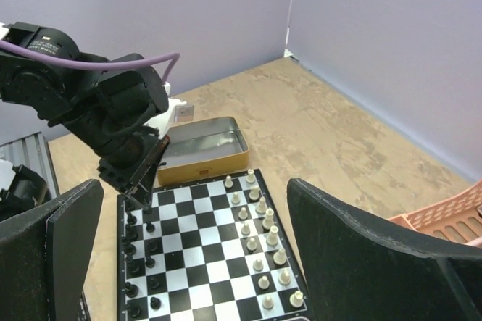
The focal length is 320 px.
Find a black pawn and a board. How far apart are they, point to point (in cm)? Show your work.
Black pawn: pixel (156, 303), depth: about 45.7 cm
Board: pixel (201, 277), depth: about 48.4 cm
Offset across the image: about 7.1 cm
Depth offset = 48.4 - 45.7 = 2.7 cm
Total distance = sqrt(offset across the image^2 + depth offset^2) = sqrt(7.1^2 + 2.7^2) = 7.6 cm
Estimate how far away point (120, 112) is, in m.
0.336
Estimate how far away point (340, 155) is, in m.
0.655
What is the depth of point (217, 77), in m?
0.913
